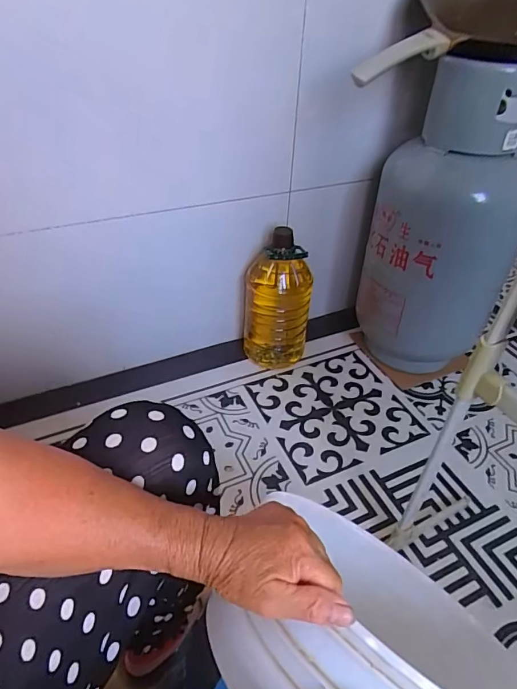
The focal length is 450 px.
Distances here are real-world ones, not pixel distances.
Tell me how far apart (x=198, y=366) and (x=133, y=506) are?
0.85 meters

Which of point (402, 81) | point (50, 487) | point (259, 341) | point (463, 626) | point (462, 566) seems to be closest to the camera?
point (50, 487)

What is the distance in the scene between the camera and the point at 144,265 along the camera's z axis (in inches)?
39.93

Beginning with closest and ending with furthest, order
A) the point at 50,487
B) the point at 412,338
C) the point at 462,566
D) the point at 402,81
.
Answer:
the point at 50,487 → the point at 462,566 → the point at 402,81 → the point at 412,338

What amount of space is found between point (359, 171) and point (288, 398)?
0.56 m

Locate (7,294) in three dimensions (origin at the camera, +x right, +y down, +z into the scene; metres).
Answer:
(-0.532, -0.107, 0.959)

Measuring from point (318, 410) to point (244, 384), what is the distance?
195mm

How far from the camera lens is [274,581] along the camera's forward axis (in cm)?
31.1

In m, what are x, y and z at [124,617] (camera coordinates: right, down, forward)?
(-0.115, 0.234, 0.388)

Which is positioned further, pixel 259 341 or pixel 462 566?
pixel 259 341

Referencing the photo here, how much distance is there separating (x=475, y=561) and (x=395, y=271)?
1.887 ft

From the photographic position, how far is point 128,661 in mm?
603

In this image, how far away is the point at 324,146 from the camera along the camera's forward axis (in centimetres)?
102.5

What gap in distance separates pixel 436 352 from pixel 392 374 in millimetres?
125

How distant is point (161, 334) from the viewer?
3.873ft

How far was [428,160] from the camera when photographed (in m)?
0.88

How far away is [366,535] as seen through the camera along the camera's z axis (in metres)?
0.57

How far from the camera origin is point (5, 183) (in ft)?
2.99

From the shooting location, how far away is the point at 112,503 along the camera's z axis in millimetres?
325

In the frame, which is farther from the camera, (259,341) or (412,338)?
(259,341)

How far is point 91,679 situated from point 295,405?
2.429ft

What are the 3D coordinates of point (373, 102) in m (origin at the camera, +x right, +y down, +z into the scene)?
(0.243, -0.511, 0.957)
